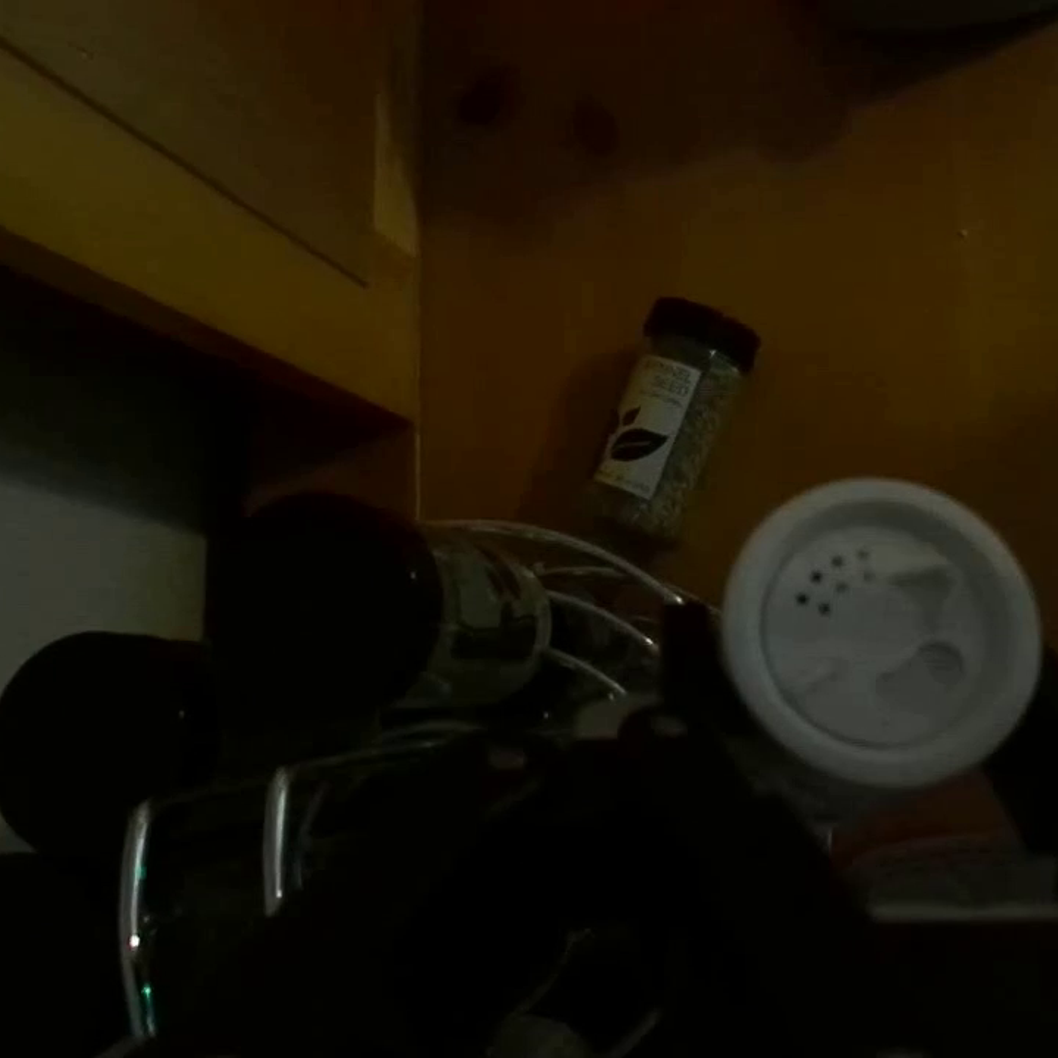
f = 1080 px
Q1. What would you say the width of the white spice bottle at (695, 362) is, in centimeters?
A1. 3.8 centimeters

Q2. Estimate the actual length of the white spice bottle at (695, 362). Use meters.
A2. Looks like 0.089 meters.

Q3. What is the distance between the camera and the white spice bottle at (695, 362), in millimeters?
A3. About 401 millimeters from the camera.

